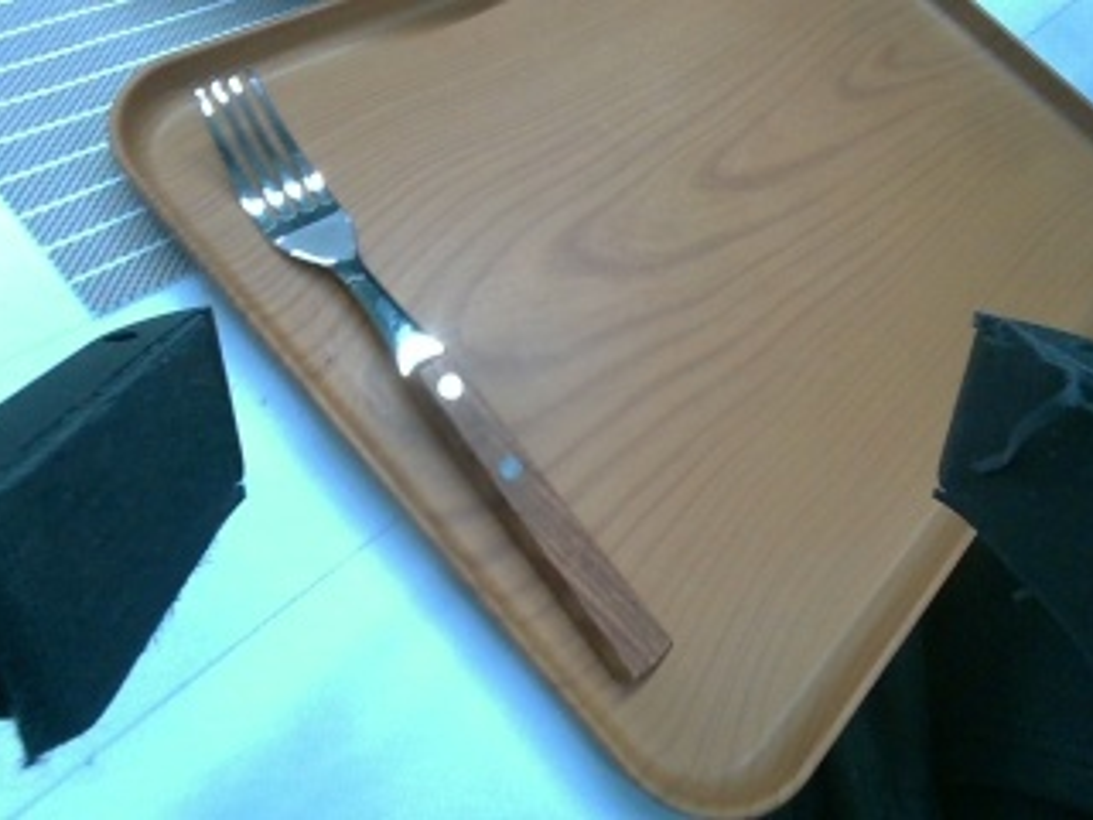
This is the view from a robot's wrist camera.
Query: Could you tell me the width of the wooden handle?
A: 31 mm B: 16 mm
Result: B: 16 mm
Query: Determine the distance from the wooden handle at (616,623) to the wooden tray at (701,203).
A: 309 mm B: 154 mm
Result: B: 154 mm
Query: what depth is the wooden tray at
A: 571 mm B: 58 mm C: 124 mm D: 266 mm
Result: D: 266 mm
